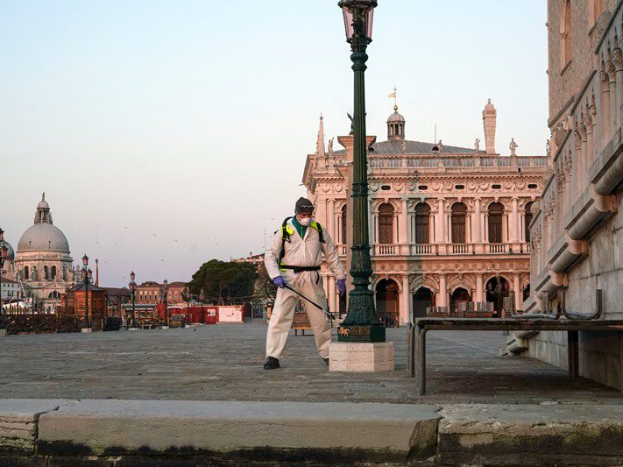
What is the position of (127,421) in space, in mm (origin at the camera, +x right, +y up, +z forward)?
(-971, -994, 4558)

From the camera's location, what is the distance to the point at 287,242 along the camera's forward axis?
30.1 feet

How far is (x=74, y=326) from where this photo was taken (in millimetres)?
37392

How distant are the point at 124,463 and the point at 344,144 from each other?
26.5 metres

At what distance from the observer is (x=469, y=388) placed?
6546mm

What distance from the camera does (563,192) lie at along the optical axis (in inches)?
318

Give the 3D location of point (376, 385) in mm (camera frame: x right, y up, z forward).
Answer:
(519, -1220, 6895)

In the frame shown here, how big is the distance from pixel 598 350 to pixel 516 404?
2.07 m

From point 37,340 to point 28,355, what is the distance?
32.2 ft

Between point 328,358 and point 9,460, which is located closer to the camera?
point 9,460

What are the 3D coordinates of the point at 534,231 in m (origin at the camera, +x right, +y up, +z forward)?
(2.70, 0.02, 10.40)

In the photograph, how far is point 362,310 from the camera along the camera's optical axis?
28.9ft

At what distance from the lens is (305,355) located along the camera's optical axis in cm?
1224

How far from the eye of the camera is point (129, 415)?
15.0 feet

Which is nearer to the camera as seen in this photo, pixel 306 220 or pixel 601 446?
pixel 601 446

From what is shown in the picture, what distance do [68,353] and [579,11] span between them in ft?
30.7

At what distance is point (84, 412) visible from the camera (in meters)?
4.70

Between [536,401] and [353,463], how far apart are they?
1.73 m

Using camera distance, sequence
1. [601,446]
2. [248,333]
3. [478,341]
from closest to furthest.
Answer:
[601,446] < [478,341] < [248,333]

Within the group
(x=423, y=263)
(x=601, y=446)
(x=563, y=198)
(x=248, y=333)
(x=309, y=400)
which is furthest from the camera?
(x=423, y=263)

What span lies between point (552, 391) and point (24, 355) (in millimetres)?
8973

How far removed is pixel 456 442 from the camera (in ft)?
14.4

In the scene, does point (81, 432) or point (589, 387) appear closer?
point (81, 432)
